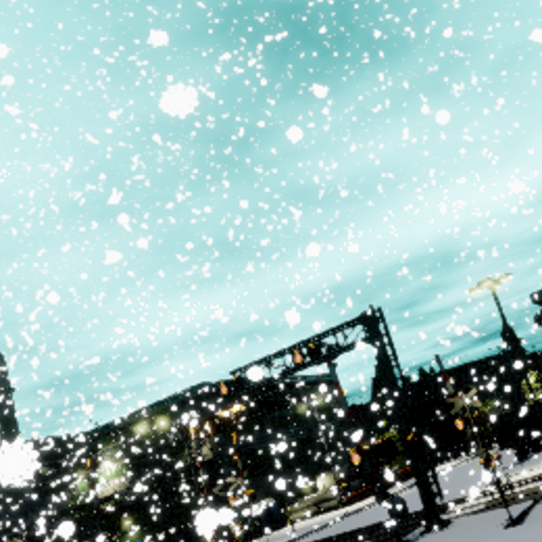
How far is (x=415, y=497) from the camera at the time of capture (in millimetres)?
48101

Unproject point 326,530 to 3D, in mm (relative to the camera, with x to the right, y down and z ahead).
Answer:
(4260, 17956, 46069)

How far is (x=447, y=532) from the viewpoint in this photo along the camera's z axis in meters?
23.1

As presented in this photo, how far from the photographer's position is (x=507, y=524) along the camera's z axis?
68.0ft

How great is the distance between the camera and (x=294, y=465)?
236 ft

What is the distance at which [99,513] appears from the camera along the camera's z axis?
113ft

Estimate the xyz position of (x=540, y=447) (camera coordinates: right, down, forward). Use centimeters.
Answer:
(2078, 1349, 4803)

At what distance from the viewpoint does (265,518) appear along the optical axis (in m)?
62.2

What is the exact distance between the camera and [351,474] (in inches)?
2746

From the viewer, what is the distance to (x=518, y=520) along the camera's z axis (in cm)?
2116

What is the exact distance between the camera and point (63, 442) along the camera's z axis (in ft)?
234
